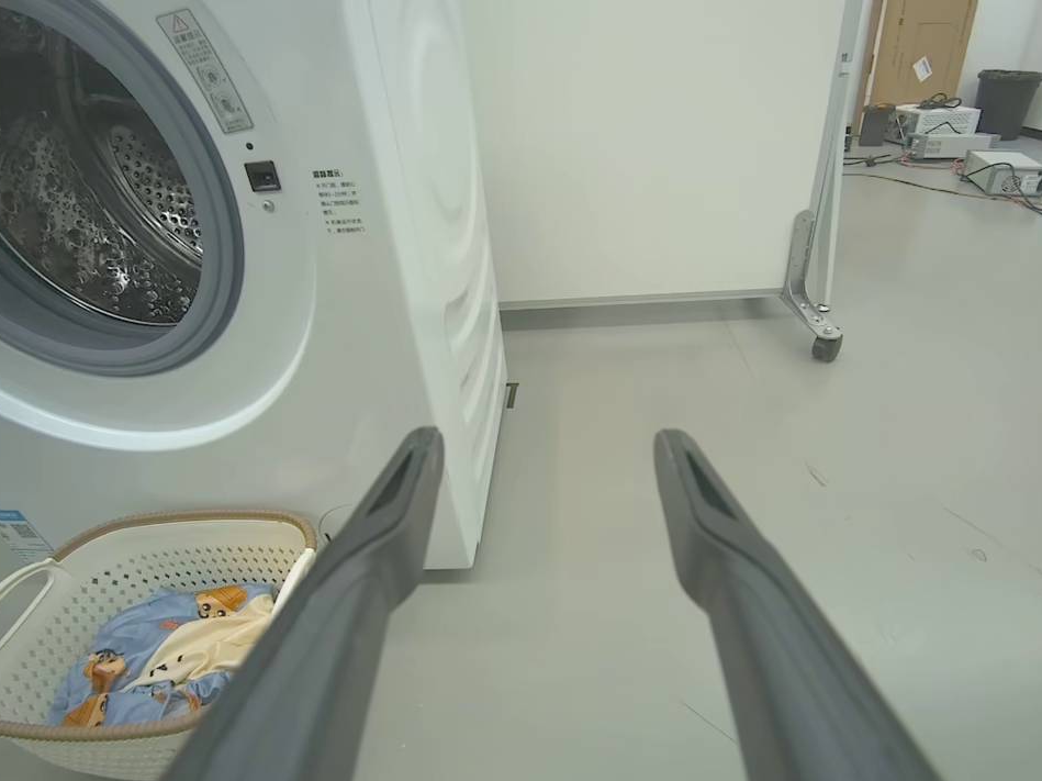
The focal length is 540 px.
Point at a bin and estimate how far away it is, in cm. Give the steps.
Location: (1006, 99)
Edges: (976, 101), (1029, 107)
Span in the image = √((1029 - 976)² + (107 - 101)²) = 53 px
Real span ≈ 21.8 cm
Depth = focal length · real span / span in the image = 540 · 21.8 / 53 = 222.1 cm
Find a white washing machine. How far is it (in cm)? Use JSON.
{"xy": [398, 275], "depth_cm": 39.6}
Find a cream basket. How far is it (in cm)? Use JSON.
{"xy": [111, 548], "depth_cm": 51.5}
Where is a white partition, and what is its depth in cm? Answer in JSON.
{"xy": [661, 143], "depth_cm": 87.3}
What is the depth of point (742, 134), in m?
0.864
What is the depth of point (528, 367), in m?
0.968
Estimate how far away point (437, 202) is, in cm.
49.3
